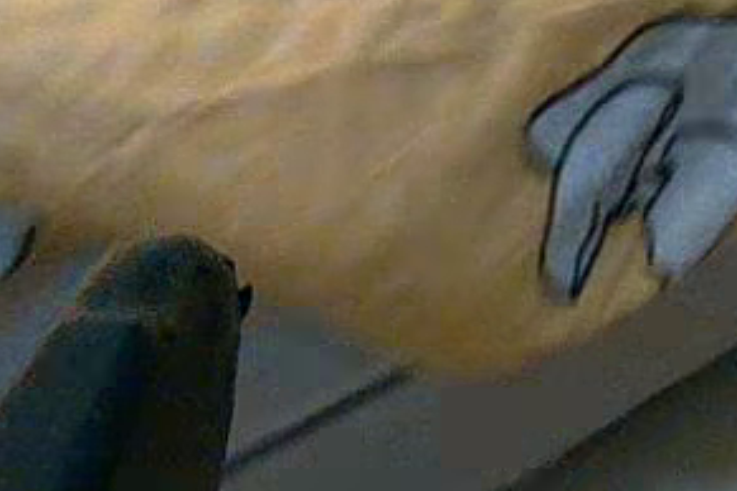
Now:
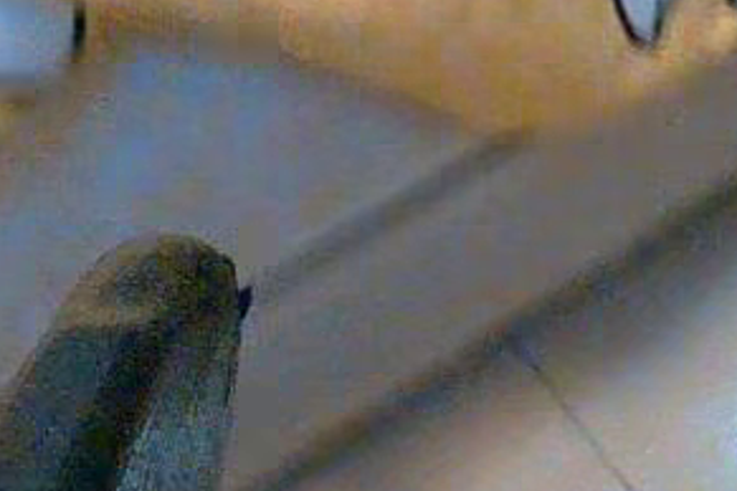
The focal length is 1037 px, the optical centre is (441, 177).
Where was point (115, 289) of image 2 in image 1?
on the gripper
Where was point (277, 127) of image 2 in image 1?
hidden
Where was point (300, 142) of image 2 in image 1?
hidden
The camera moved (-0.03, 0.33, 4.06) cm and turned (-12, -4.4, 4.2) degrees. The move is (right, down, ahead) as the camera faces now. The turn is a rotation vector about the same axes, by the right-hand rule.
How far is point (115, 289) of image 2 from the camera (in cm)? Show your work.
In image 1: it moves with the camera, so can't triangulate
Depth ~ 8.5 cm
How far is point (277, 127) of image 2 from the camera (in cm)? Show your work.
In image 1: hidden, so can't triangulate
Depth ~ 45.9 cm
